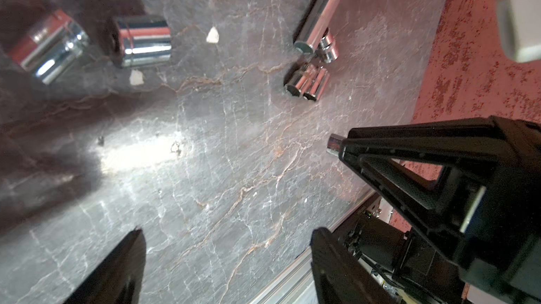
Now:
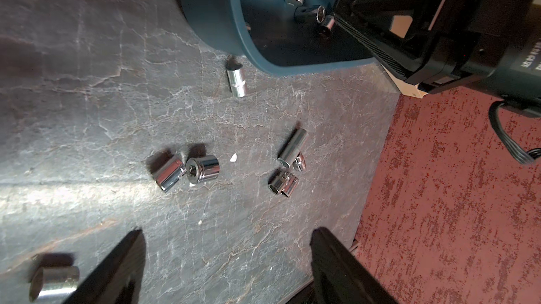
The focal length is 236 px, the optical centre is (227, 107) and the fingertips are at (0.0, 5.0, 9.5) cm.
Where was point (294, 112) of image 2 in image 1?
out of view
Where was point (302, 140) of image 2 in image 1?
[327, 6]
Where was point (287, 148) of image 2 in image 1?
[306, 24]
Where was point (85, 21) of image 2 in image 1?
out of view
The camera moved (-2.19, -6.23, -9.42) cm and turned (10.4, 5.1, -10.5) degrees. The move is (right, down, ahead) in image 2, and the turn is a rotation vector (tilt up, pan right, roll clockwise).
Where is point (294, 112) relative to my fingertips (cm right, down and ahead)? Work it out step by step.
Same point in image 1: out of view, so can't triangulate
Depth ~ 29.2 cm
Right of the camera = (x - centre x) * depth / focal length = (294 - 227) * 29.2 / 236 = 8.3 cm
Down from the camera = (y - centre y) * depth / focal length = (112 - 107) * 29.2 / 236 = 0.6 cm
Offset = (right, down, depth) - fingertips = (8.3, 0.6, 29.2) - (0.0, 5.0, 9.5) = (8.3, -4.4, 19.7) cm
Between the fingers? no
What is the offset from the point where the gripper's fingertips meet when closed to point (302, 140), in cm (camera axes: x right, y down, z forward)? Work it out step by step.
Same point in image 1: (327, 6)
Lens distortion: small, but non-square pixels can throw off triangulation
Depth ~ 29.2 cm
Right of the camera ~ 9.3 cm
Down from the camera ~ 3.8 cm
Offset = (right, down, depth) - fingertips = (9.3, 3.8, 29.2) - (0.0, 5.0, 9.5) = (9.3, -1.2, 19.7) cm
Between the fingers? no
